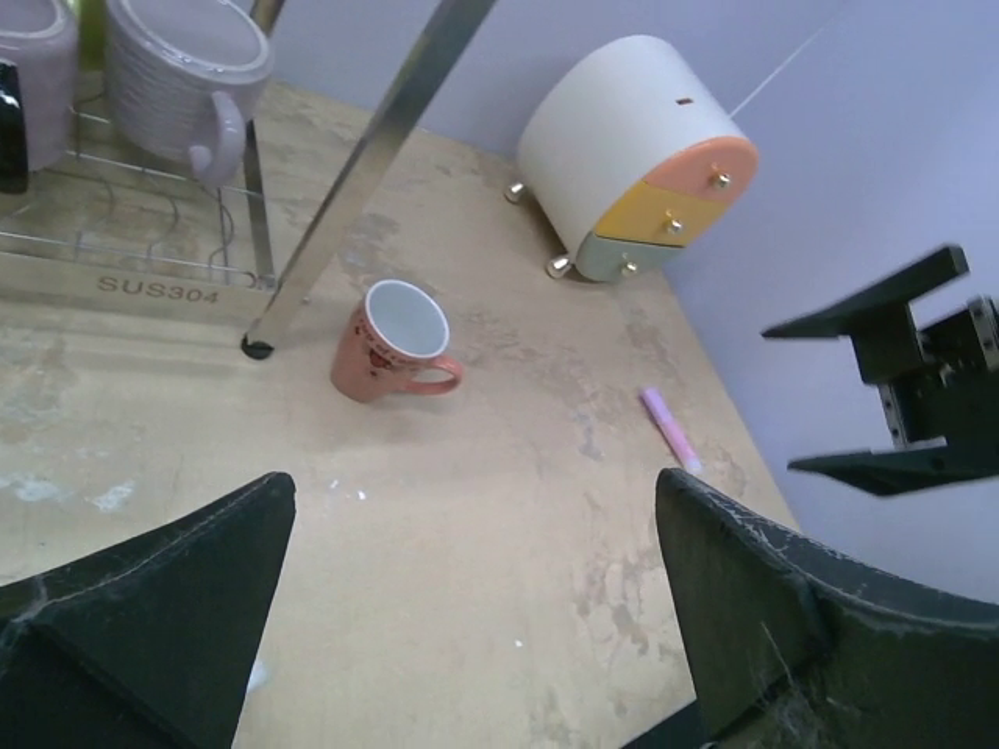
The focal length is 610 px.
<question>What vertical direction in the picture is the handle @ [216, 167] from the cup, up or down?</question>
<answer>up</answer>
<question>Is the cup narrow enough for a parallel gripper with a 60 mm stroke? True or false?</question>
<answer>false</answer>
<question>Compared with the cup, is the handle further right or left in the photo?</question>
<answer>left</answer>
